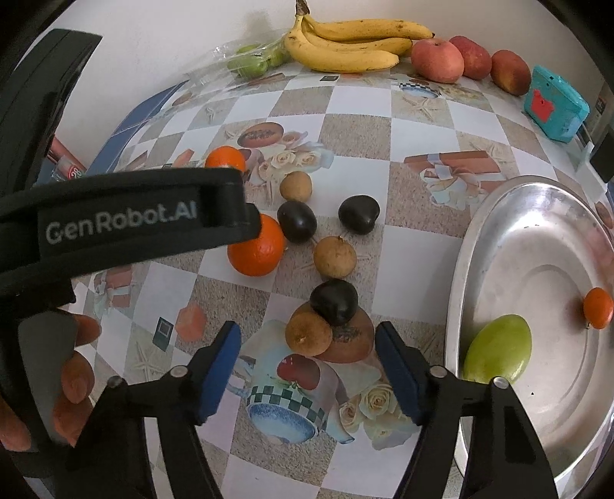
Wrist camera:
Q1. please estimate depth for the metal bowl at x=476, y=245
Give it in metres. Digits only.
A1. 0.104

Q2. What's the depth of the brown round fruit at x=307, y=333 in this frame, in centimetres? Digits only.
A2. 12.0

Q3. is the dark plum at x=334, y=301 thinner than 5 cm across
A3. yep

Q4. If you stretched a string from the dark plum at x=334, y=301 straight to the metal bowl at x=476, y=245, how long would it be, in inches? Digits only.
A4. 3.4

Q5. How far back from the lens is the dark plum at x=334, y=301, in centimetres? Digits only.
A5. 12.5

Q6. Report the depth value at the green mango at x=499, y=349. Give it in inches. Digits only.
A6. 3.2

